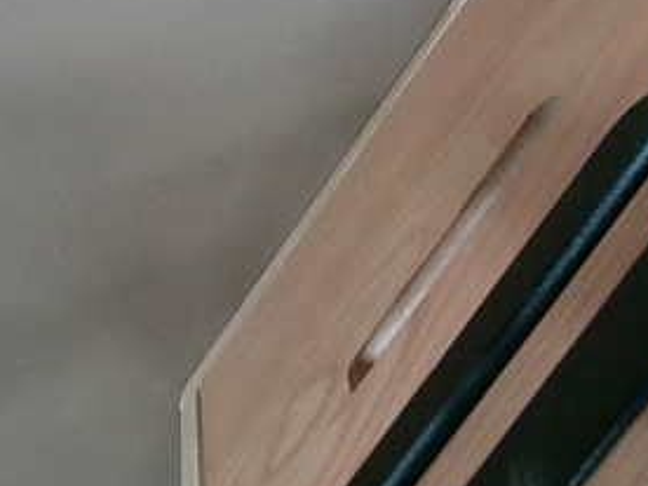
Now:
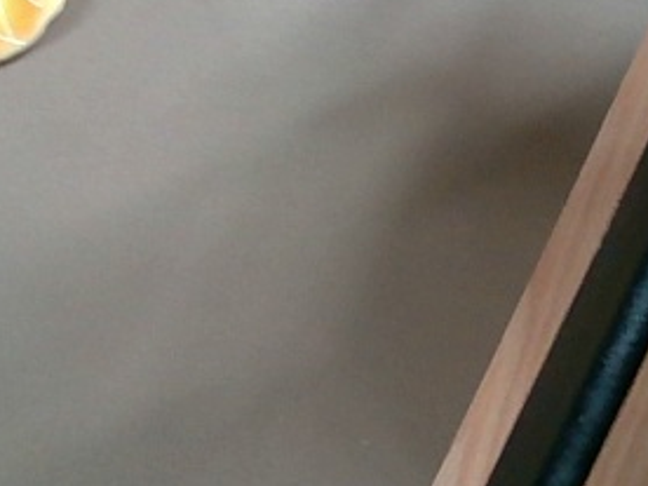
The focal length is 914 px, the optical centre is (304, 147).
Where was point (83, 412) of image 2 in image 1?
out of view
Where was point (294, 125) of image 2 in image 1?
out of view
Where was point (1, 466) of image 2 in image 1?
out of view
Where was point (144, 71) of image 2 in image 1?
out of view
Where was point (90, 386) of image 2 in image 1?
out of view
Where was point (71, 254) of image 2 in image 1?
out of view
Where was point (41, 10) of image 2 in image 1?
out of view
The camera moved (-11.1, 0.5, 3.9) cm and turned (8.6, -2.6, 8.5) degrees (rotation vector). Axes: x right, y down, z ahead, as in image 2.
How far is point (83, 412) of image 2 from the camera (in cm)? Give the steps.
Match in image 1: out of view, so can't triangulate
Depth by eye ≈ 36.9 cm
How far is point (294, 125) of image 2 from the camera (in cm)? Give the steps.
Match in image 1: out of view, so can't triangulate
Depth by eye ≈ 36.8 cm
